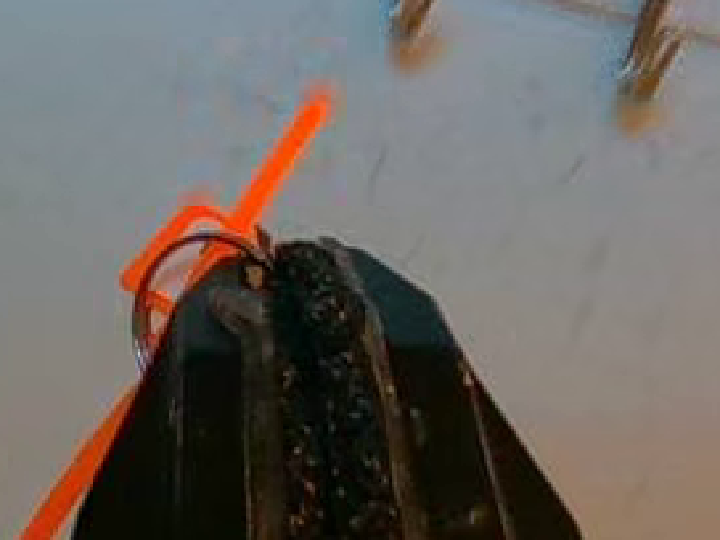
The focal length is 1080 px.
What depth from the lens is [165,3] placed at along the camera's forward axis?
7.90 inches

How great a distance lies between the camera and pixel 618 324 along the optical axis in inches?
8.40

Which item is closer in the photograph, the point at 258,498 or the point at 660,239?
the point at 258,498

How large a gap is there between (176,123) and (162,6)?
0.02 meters

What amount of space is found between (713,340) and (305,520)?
0.15m

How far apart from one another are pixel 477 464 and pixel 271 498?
0.01 meters

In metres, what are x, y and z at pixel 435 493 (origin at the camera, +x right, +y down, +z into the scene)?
(0.005, 0.015, 0.077)

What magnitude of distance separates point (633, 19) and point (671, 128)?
0.02 metres

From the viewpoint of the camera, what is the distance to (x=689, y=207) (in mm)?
211

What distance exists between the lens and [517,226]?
0.21m

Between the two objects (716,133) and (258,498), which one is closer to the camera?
(258,498)

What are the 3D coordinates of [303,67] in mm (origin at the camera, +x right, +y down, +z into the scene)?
(-11, -39, 204)

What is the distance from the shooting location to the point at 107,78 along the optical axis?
0.20 m

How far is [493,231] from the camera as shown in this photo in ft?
0.69

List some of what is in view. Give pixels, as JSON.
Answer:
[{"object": "keys", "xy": [183, 279]}]

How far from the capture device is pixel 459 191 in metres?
0.21

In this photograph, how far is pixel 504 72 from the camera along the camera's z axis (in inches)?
8.12

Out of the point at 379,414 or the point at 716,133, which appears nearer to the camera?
the point at 379,414
